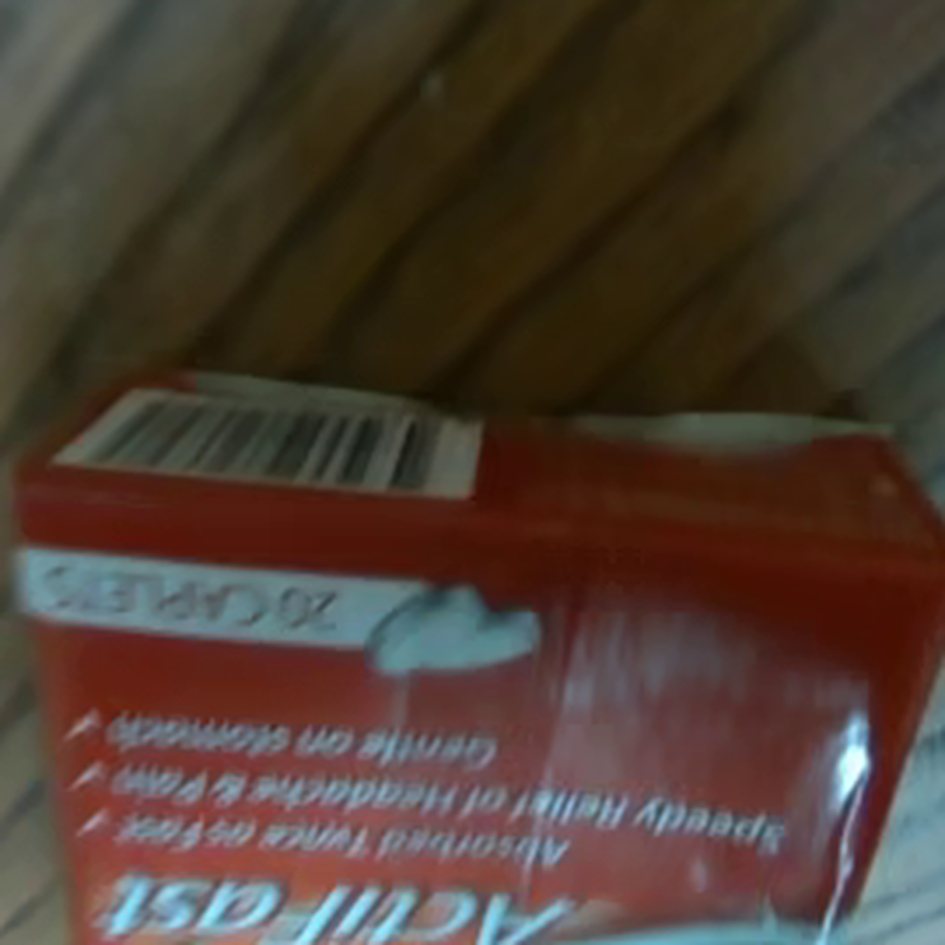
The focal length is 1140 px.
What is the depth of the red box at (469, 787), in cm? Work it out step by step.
Physical size ~ 6.6 cm
Opposite edges: (57, 787), (894, 787)
Size in the image = 894 - 57 = 837 px
Distance from the camera = focal length * physical size / size in the image = 1140 * 6.6 / 837 = 9.0 cm
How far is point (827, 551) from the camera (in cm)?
7.9
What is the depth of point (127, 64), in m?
0.10
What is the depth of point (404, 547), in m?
0.08
